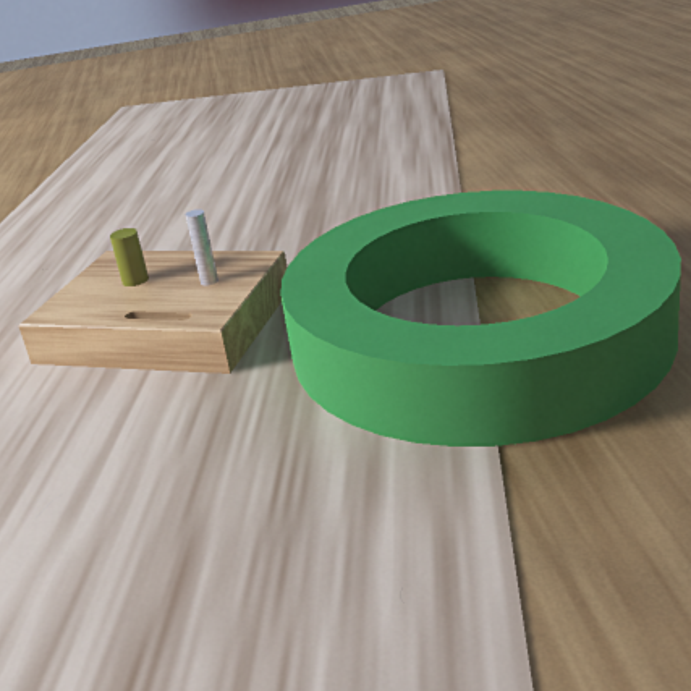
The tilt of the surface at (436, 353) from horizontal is 0 deg.
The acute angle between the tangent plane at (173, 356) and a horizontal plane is 90 deg.
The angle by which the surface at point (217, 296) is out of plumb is 90 deg.
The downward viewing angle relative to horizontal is 30 deg.
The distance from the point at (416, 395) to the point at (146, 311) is 10 centimetres.
